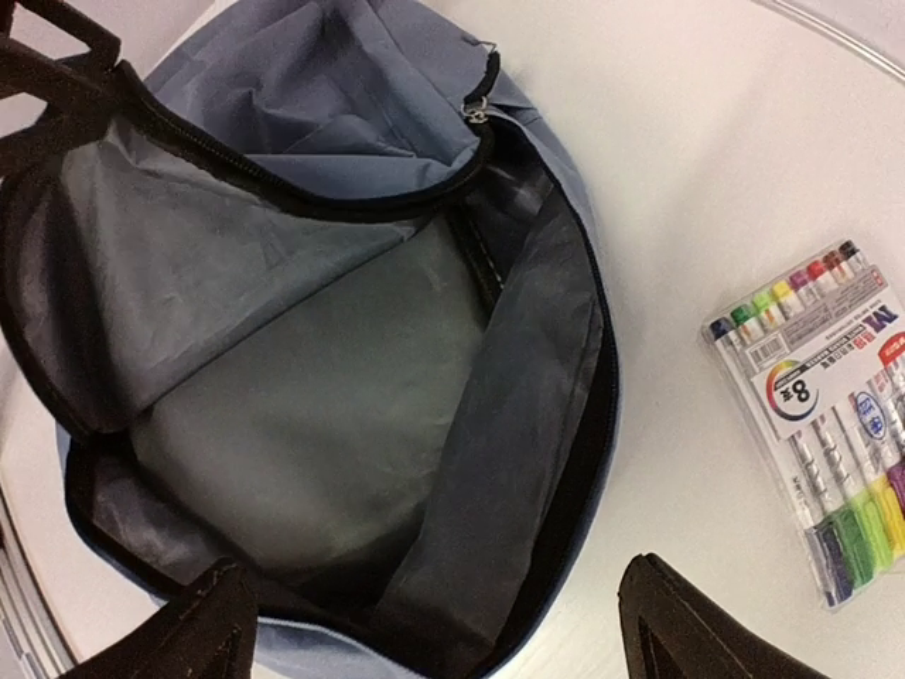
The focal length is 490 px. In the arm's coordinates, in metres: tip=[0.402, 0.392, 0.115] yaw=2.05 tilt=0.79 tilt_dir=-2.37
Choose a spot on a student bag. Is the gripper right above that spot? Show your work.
Student bag: pixel (325, 396)
Where the gripper would land: (521, 529)
Error right in the image ≈ -0.086 m
Error up in the image ≈ 0.060 m
Image right, in the arm's axes = (cos(yaw), sin(yaw)) = (cos(2.05), sin(2.05)) = (-0.461, 0.887)
Image up, in the arm's axes = (-sin(yaw), cos(yaw)) = (-0.887, -0.461)
Move = error right × image right + error up × image up = -0.086 × (-0.461, 0.887) + 0.060 × (-0.887, -0.461) = (-0.014, -0.104) m
Goal = tip + move = (0.402, 0.392) + (-0.014, -0.104) = (0.388, 0.288) m
Length of the move = √((-0.014)² + (-0.104)²) = 0.105 m
Lined up (within 0.02 m)? 0.105 ≥ 0.02, so no
